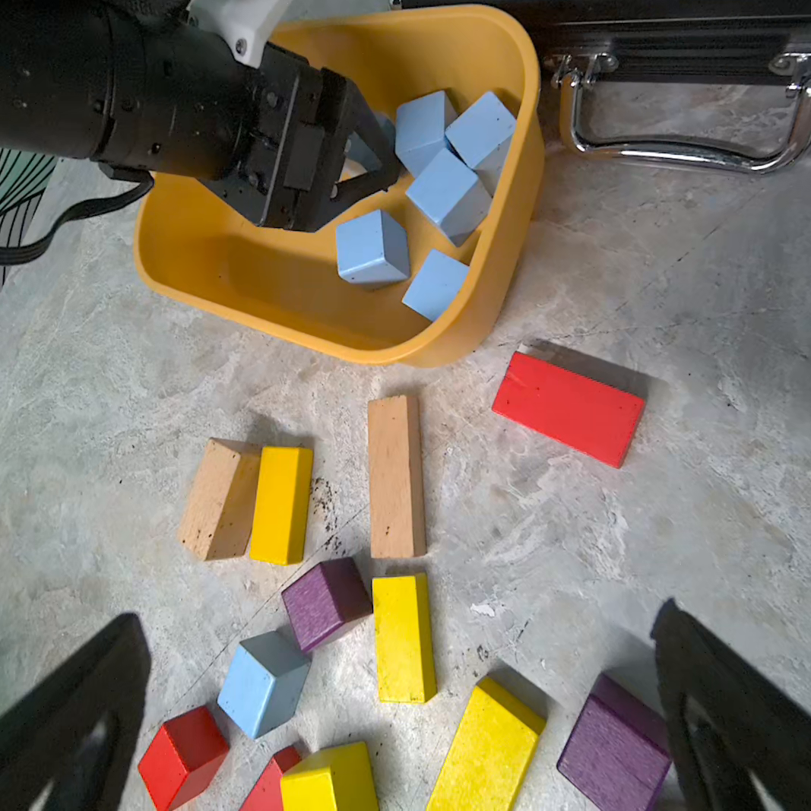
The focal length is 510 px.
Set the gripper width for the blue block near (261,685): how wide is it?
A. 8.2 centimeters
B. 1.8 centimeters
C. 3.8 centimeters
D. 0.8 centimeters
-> C
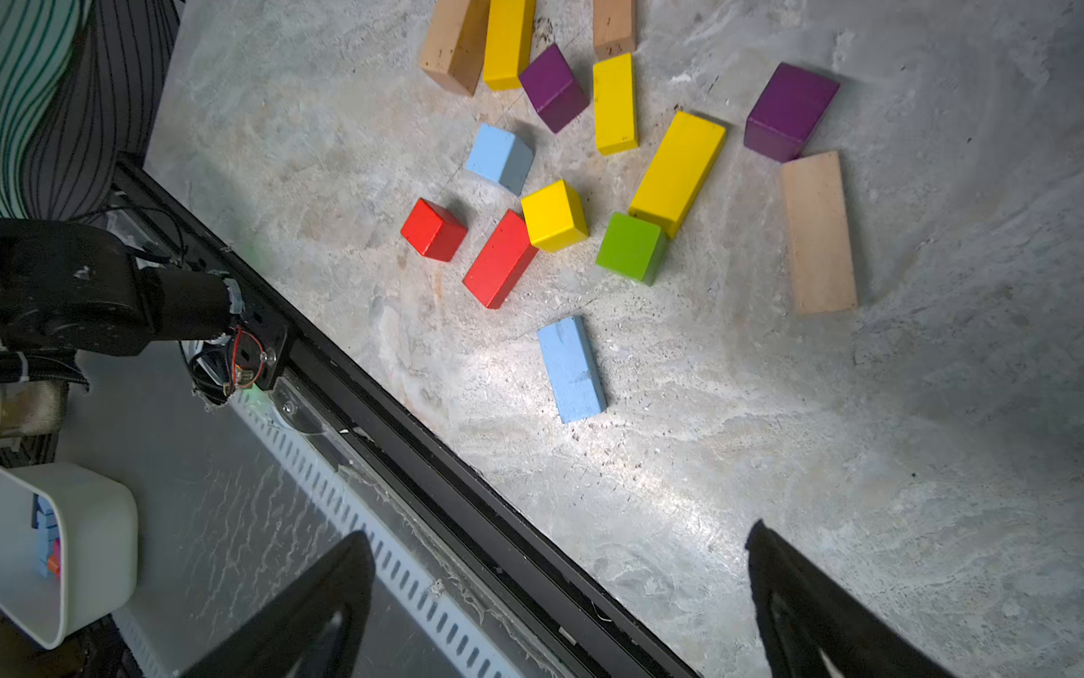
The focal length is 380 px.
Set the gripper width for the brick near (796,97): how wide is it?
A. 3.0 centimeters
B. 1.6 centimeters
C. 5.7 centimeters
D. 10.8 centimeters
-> A
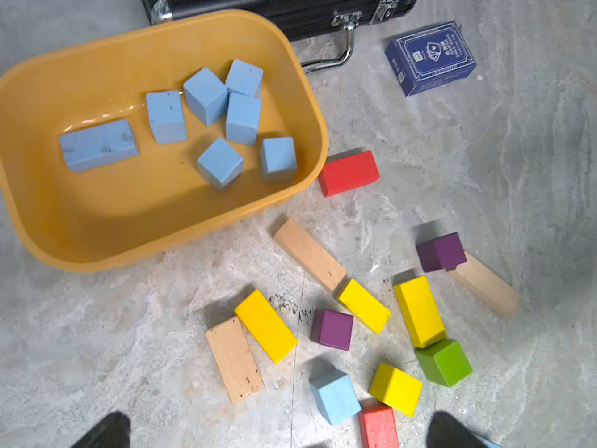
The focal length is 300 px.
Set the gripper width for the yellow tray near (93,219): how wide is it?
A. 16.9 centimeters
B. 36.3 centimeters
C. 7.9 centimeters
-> A
